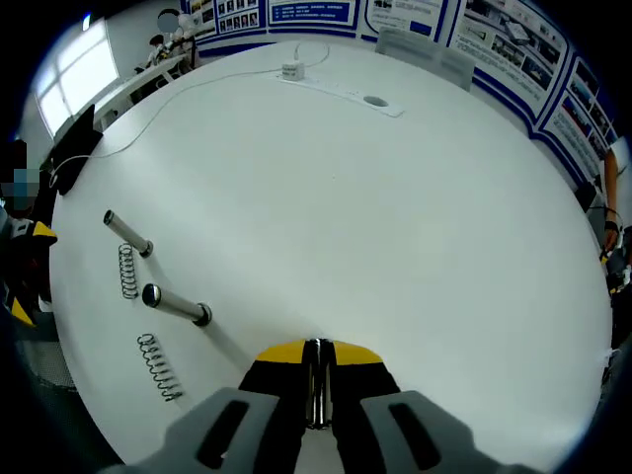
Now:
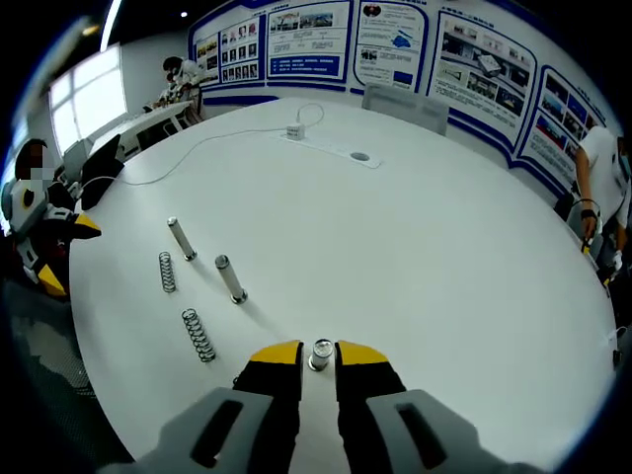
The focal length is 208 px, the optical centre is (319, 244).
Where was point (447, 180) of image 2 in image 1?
[479, 143]
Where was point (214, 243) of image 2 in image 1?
[175, 228]
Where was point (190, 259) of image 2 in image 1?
[145, 255]
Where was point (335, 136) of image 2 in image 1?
[343, 77]
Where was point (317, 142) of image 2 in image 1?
[321, 83]
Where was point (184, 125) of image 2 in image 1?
[178, 79]
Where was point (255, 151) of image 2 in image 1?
[241, 96]
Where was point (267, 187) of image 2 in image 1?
[249, 140]
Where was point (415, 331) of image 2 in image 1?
[436, 363]
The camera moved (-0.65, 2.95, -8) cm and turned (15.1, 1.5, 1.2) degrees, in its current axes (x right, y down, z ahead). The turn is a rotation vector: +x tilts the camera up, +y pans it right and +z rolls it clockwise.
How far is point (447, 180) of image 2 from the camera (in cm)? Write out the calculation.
Match in image 1: (479, 143)
Lens distortion: too large to triangulate
Estimated depth ≈ 39.0 cm
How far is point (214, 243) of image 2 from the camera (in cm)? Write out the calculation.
Match in image 1: (175, 228)
Lens distortion: too large to triangulate
Estimated depth ≈ 22.9 cm
